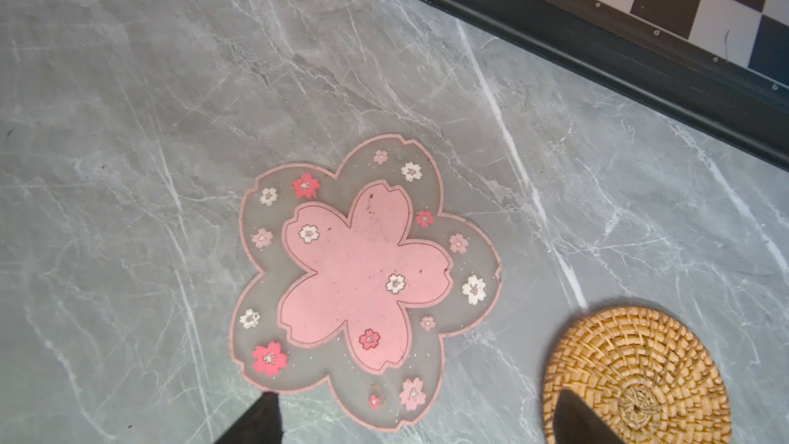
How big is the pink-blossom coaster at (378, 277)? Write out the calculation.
Actual size ≈ 14.8 cm
Opposite edges: (240, 230), (484, 316)
Size in pixels = √((484 − 240)² + (316 − 230)²) = 259 px
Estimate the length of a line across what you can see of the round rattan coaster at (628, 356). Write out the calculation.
Actual size ≈ 10.6 cm
Opposite edges: (545, 374), (729, 423)
Size in pixels = √((729 − 545)² + (423 − 374)²) = 190 px
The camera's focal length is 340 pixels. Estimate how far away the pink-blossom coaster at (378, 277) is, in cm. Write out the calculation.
Distance = focal length × actual size ÷ size in pixels = 340 × 14.8 ÷ 259 = 19.4 cm
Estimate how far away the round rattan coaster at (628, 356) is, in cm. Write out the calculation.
Distance = focal length × actual size ÷ size in pixels = 340 × 10.6 ÷ 190 = 19.0 cm
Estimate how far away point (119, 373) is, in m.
0.182
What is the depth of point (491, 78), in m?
0.221
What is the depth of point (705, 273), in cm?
20.7
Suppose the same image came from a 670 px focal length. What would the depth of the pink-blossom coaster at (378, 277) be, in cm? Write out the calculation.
Distance = focal length × actual size ÷ size in pixels = 670 × 14.8 ÷ 259 = 38.3 cm
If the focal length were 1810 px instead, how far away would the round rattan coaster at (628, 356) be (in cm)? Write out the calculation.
Distance = focal length × actual size ÷ size in pixels = 1810 × 10.6 ÷ 190 = 101.0 cm
